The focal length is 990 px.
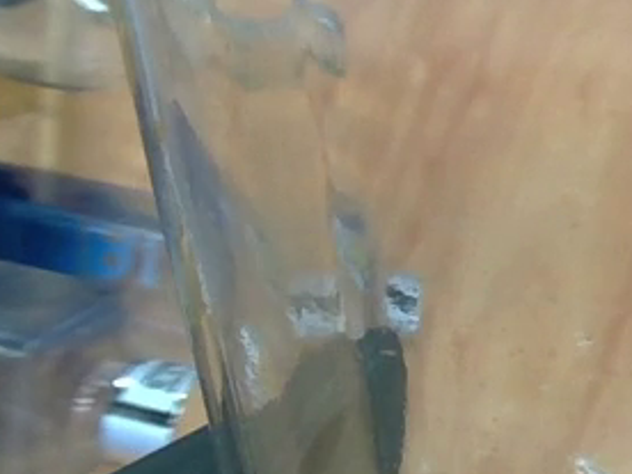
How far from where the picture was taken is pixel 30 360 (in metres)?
0.309

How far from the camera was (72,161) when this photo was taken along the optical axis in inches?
19.13

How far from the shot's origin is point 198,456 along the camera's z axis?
102mm

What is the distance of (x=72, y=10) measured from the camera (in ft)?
1.326

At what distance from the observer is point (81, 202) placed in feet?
1.414
